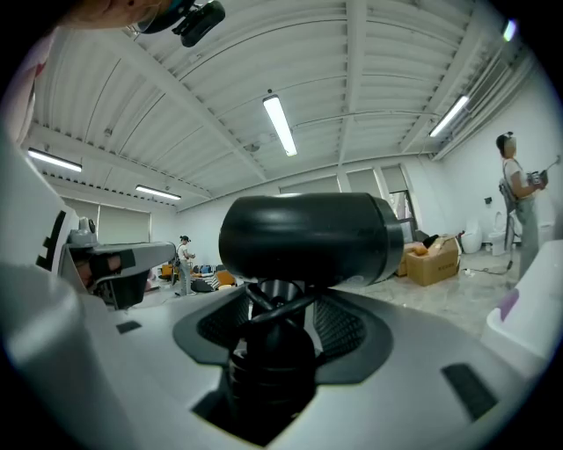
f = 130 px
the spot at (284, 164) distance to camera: 2.99 meters
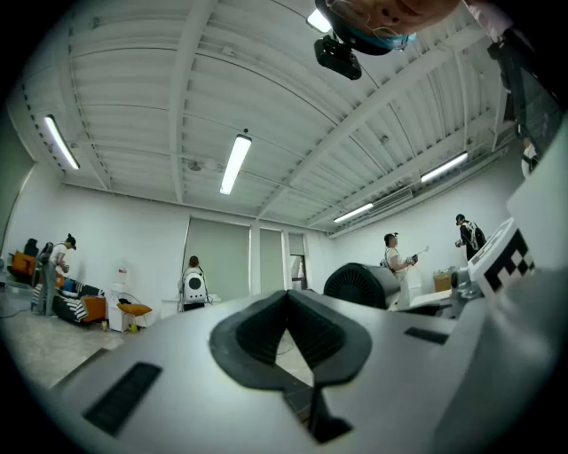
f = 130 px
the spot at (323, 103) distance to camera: 1.16 meters
